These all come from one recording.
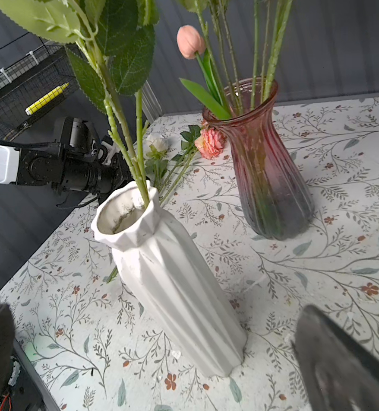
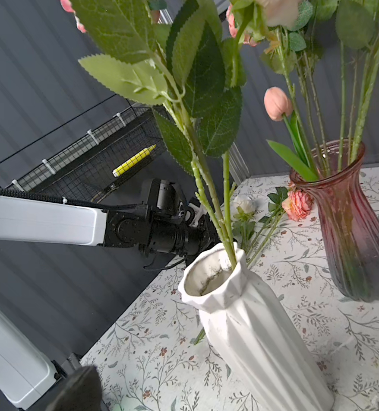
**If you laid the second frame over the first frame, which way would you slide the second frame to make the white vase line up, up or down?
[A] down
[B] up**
[B]

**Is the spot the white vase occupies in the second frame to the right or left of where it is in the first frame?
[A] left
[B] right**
[B]

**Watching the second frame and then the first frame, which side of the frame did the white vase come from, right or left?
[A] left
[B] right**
[B]

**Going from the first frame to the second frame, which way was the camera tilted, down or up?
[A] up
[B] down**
[A]

